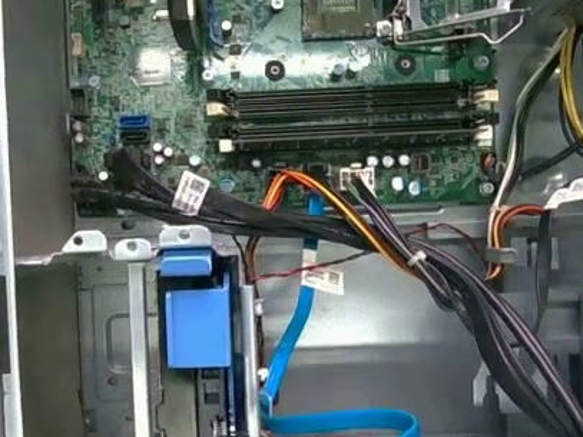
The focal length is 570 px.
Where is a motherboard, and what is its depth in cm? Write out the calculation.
Pixel: (237, 50)
Edge pixels: (68, 50), (492, 50)
Span in pixels = 492 - 68 = 424 px
True span: about 24.6 cm
Depth = focal length * true span / span in pixels = 570 * 24.6 / 424 = 33.1 cm
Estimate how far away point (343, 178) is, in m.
0.308
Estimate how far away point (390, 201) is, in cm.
32.9
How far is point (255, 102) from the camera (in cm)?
32.5
